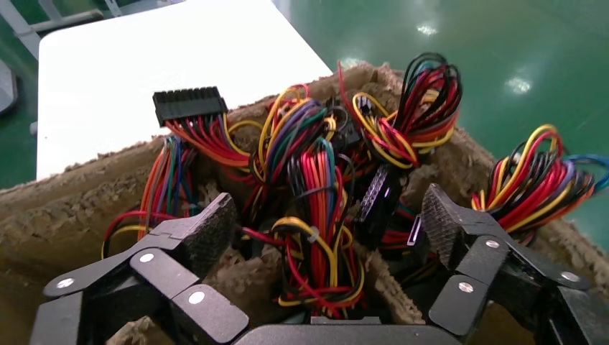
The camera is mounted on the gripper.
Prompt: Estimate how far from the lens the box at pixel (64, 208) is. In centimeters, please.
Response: approx. 18.8 cm

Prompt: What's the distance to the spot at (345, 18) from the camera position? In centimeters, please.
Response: approx. 189.5 cm

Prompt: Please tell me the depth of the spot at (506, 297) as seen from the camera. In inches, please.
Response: approx. 3.8 in

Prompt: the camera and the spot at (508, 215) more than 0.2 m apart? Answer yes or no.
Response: no

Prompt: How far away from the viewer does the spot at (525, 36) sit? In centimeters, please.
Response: approx. 171.4 cm

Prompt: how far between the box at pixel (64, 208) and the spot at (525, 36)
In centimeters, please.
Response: approx. 218.8 cm

